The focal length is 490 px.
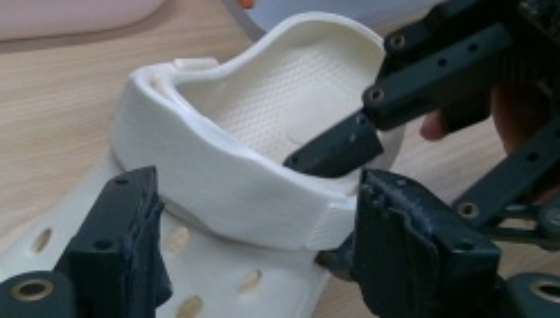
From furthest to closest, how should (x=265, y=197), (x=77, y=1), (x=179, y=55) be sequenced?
(x=179, y=55), (x=77, y=1), (x=265, y=197)

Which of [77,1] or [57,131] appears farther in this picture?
[77,1]

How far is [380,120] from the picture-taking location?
0.181 meters

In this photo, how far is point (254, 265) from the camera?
15.6cm

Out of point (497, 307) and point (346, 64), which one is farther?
point (346, 64)

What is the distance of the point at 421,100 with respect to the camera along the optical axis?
0.596ft

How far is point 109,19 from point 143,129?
0.151 m

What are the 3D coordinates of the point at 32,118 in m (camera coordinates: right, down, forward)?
(-0.124, -0.021, 0.234)

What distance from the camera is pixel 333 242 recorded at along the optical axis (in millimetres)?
158

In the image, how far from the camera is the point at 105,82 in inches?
10.17

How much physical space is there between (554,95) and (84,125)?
0.199 m

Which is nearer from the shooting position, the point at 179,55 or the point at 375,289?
the point at 375,289

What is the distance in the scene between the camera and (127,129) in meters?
0.151

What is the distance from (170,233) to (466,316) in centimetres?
9.9

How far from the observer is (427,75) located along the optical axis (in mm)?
180

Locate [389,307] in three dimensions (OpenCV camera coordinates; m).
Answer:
(0.019, 0.027, 0.089)

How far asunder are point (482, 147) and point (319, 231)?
19.1 cm

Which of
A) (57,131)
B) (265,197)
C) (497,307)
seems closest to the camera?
(497,307)

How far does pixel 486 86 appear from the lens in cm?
18.7

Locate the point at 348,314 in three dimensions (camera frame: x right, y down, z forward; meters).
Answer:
(0.031, 0.072, 0.227)

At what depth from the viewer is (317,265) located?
0.550ft

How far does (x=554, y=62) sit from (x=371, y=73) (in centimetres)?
9.2

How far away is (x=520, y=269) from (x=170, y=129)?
0.213 metres
